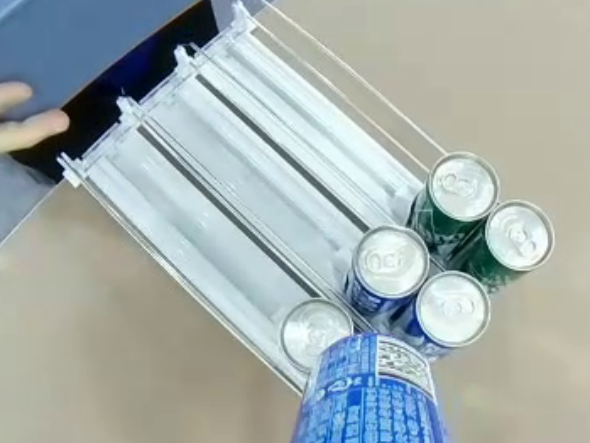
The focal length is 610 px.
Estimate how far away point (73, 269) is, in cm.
52.5
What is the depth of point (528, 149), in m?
0.583
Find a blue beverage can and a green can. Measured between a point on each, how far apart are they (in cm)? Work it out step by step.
Blue beverage can: at (391, 259), depth ≈ 41.0 cm
Green can: at (514, 242), depth ≈ 42.0 cm
Gap across the image ≈ 8.9 cm
Depth gap = 42.0 − 41.0 = 1.0 cm
Straight-line distance = √(gap across the image² + depth gap²) = √(8.9² + 1.0²) = 9.0 cm
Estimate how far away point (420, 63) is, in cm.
58.5
